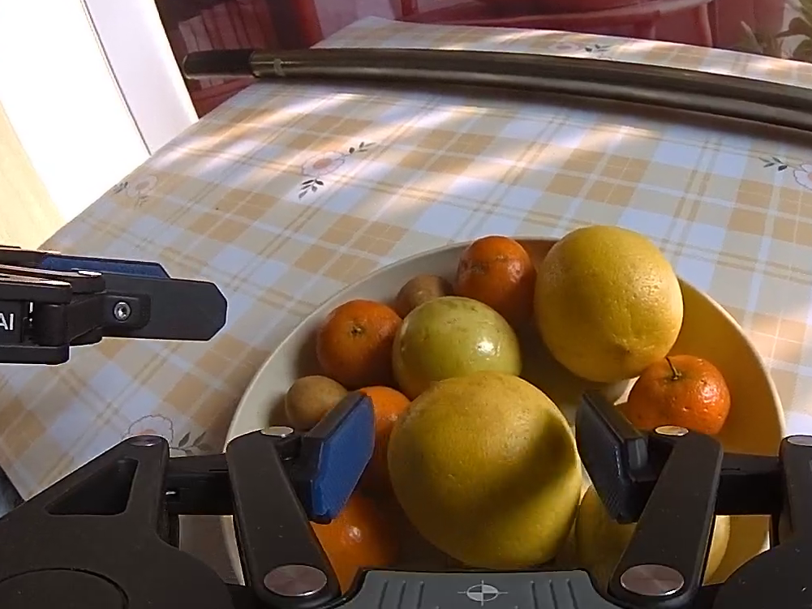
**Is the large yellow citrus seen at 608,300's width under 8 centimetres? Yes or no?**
Yes.

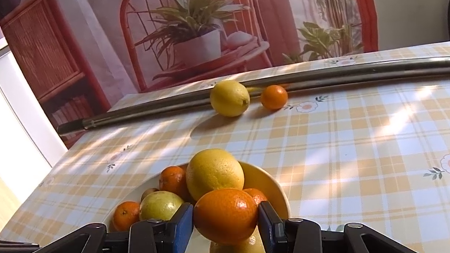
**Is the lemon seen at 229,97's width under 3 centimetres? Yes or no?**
No.

